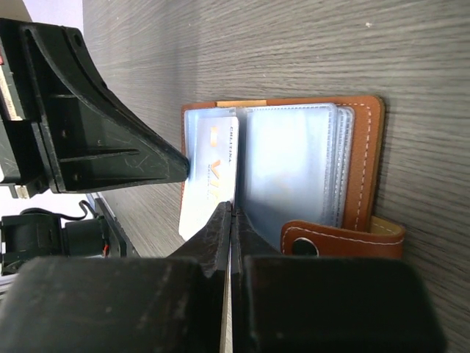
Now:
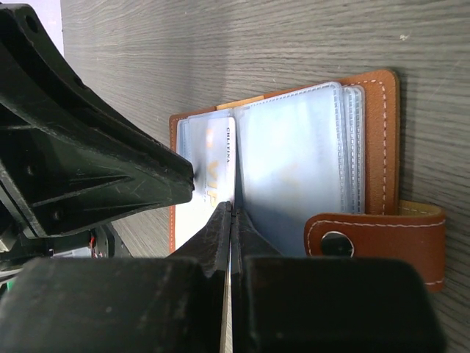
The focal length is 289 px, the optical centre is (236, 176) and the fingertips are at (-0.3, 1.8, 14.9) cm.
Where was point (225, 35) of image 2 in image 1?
[222, 40]
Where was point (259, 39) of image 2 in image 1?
[251, 40]
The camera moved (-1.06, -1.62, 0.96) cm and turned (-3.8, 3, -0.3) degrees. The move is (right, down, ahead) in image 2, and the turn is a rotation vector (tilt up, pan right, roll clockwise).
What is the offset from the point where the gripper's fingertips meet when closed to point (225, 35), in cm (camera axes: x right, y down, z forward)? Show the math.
In image 1: (222, 40)
Lens distortion: small
Without the rotation = (222, 40) rotated by (3.8, -3, 0.3) degrees = (207, 15)
Disparity in y = 15 - 35 = -20 px
Pixels from centre = 15 - 176 = -161 px
Depth = (focal length × move down - pixels from centre × move ahead) / disparity = (289 × (-1.62) - (-161) × 0.96) / (-20) = (-468.18 - (-154.56)) / (-20) = -313.62 / (-20) = 15.7 cm
Right of the camera = (x - centre x) × depth / focal length = (225 - 236) × 15.7 / 289 = -0.6 cm
Down from the camera = (y - centre y) × depth / focal length = (35 - 176) × 15.7 / 289 = -7.7 cm
From the fingertips = (right, down, depth) - fingertips = (-0.6, -7.7, 15.7) - (-0.3, 1.8, 14.9) = (-0.3, -9.5, 0.8) cm
Between the fingers? no
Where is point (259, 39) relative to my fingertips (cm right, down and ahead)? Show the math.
In image 1: (251, 40)
Lens distortion: small
Without the rotation = (251, 40) rotated by (3.8, -3, 0.3) degrees = (237, 16)
Disparity in y = 16 - 39 = -23 px
Pixels from centre = 16 - 176 = -160 px
Depth = (focal length × move down - pixels from centre × move ahead) / disparity = (289 × (-1.62) - (-160) × 0.96) / (-23) = (-468.18 - (-153.6)) / (-23) = -314.58 / (-23) = 13.7 cm
Right of the camera = (x - centre x) × depth / focal length = (259 - 236) × 13.7 / 289 = 1.1 cm
Down from the camera = (y - centre y) × depth / focal length = (39 - 176) × 13.7 / 289 = -6.5 cm
From the fingertips = (right, down, depth) - fingertips = (1.1, -6.5, 13.7) - (-0.3, 1.8, 14.9) = (1.4, -8.3, -1.2) cm
Between the fingers? no
